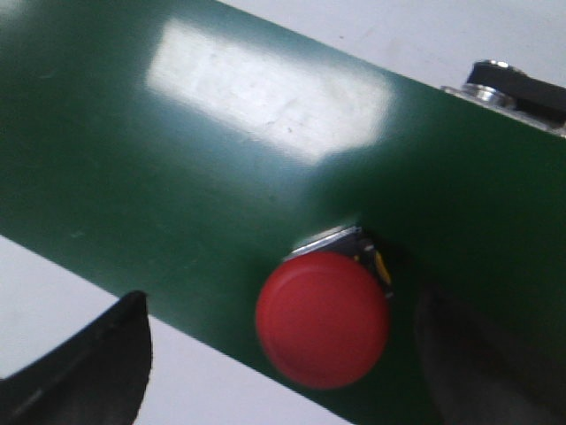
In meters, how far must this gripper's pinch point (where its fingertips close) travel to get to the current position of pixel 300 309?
0.01

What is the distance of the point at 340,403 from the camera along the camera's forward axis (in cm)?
19.8

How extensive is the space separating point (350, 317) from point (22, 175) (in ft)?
0.60

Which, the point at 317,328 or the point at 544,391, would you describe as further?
the point at 317,328

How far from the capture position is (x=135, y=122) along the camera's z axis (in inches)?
8.20

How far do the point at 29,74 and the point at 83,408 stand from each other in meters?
0.19

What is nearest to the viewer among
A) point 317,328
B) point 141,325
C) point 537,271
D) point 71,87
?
point 141,325

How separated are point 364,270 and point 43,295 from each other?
25.6 cm

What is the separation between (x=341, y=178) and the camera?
0.632ft

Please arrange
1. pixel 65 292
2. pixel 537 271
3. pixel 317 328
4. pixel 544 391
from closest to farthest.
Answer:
pixel 544 391 → pixel 317 328 → pixel 537 271 → pixel 65 292

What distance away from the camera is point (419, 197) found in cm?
18.7

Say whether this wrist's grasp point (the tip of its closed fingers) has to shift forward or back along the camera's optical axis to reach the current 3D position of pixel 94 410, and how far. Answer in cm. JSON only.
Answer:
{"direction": "back", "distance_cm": 3.4}

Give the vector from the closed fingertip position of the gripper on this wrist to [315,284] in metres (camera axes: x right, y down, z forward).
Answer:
(0.007, -0.007, 0.013)

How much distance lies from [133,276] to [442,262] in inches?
5.64

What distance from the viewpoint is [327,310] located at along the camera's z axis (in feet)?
0.42

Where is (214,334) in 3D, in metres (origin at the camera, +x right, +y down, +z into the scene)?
(-0.031, 0.062, 0.206)

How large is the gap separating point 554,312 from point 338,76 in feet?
0.44

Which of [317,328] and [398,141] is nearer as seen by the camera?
[317,328]

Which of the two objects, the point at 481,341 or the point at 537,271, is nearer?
the point at 481,341

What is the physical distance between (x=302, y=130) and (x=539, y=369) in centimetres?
13.9

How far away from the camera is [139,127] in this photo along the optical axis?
0.21 metres

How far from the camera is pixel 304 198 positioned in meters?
0.20

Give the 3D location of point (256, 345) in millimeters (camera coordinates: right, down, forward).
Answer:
(-11, 67, 203)

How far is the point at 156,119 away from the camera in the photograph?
20.6 centimetres

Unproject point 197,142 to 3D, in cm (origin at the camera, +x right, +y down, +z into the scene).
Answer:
(-3.8, -2.8, 20.3)

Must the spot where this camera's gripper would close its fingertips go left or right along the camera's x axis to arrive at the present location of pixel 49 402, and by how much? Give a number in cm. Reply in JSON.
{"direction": "left", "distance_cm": 3.9}

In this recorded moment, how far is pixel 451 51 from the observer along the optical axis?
0.25 metres
